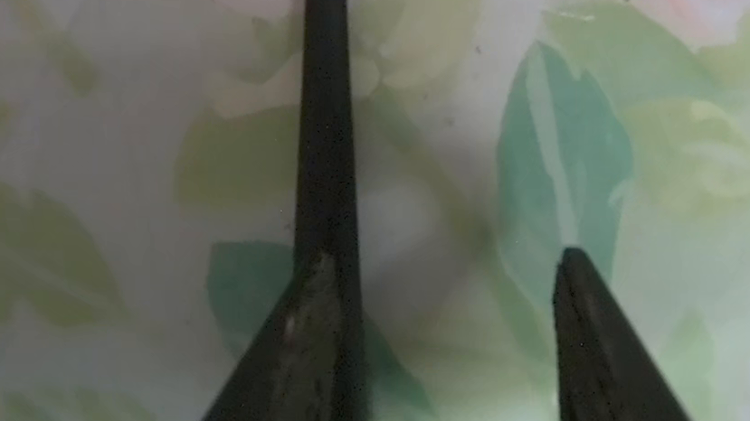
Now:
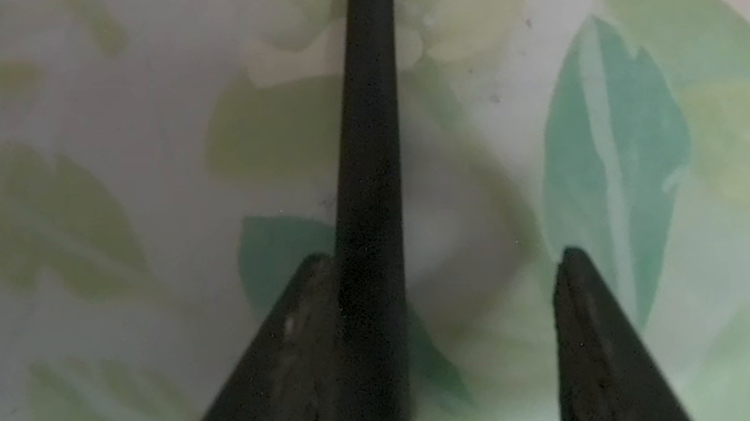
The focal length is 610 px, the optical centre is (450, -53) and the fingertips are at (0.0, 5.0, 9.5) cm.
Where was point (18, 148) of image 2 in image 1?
out of view
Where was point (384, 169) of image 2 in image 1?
[343, 192]
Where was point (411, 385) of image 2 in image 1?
[370, 398]
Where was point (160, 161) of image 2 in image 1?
[131, 192]
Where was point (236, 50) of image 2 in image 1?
[202, 83]
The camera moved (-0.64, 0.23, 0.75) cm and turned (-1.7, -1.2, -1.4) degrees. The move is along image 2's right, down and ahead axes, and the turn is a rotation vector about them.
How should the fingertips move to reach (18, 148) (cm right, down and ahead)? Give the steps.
Match in image 1: out of view, so can't triangulate
Estimated depth ≈ 10.0 cm
Right of the camera ≈ -7.1 cm
Down from the camera ≈ 3.1 cm
From the fingertips = (right, down, depth) − fingertips = (-7.1, 3.1, 10.0) − (0.0, 5.0, 9.5) = (-7.1, -1.9, 0.5) cm
Would closing now pinch that exact spot? no
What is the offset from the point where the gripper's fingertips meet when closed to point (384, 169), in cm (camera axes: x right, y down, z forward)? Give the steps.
Match in image 1: (343, 192)
Lens distortion: small
Corrected for the turn = (343, 192) rotated by (1.7, 1.2, 1.4) degrees = (352, 168)
Parallax in x = 352 − 384 = -32 px
Pixels from centre = 352 − 450 = -98 px
Depth = (focal length × move right − pixels from centre × move ahead) / parallax = (610 × (-0.64) − (-98) × 0.75) / (-32) = (-390.4 − (-73.5)) / (-32) = -316.9 / (-32) = 9.9 cm
Right of the camera ≈ -1.1 cm
Down from the camera ≈ 3.4 cm
From the fingertips = (right, down, depth) − fingertips = (-1.1, 3.4, 9.9) − (0.0, 5.0, 9.5) = (-1.1, -1.6, 0.4) cm
Would closing now pinch that exact spot? maybe
